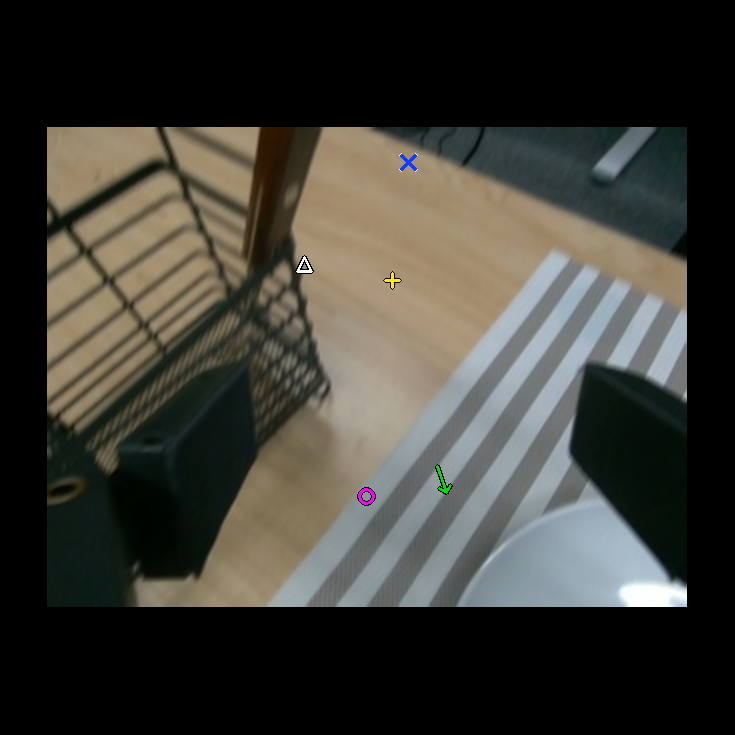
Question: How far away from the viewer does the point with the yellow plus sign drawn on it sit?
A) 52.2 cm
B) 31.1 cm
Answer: B)

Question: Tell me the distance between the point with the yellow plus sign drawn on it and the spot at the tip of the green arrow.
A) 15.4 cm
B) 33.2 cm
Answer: A)

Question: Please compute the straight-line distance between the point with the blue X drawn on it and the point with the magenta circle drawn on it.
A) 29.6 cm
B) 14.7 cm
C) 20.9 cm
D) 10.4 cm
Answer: A)

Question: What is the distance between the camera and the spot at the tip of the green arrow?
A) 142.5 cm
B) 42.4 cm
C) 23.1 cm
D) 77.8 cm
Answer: C)

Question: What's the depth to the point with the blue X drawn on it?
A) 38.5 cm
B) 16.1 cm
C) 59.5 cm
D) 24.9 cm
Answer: A)

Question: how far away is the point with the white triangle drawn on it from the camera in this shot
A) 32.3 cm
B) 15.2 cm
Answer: A)

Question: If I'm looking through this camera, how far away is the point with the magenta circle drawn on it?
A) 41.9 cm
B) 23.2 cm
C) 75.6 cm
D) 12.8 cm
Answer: B)

